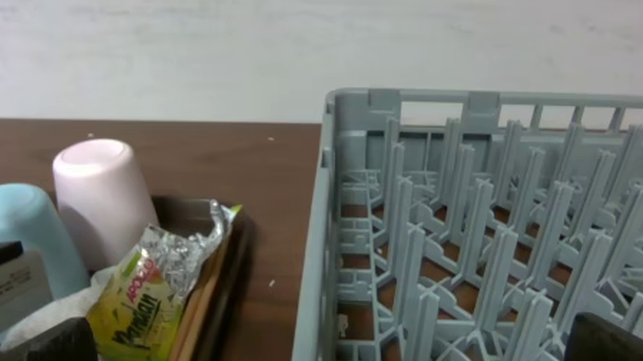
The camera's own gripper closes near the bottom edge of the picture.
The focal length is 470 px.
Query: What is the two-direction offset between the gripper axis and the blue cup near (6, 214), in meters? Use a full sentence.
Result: To center the blue cup near (6, 214) on the tool axis, the gripper moves 0.197 meters to the left and 0.060 meters down.
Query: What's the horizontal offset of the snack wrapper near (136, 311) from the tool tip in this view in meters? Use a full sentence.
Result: The off-center distance of the snack wrapper near (136, 311) from the gripper centerline is 0.126 meters to the left.
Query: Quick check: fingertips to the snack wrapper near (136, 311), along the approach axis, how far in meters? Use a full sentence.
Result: The fingertips would come level with the snack wrapper near (136, 311) after a forward move of 0.165 meters.
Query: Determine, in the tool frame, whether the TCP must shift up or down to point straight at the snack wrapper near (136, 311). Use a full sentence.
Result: To aim directly at the snack wrapper near (136, 311), the end effector must shift, in its own frame, down.
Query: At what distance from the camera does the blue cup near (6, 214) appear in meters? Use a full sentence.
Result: From where the picture was taken, the blue cup near (6, 214) is about 0.278 meters away.
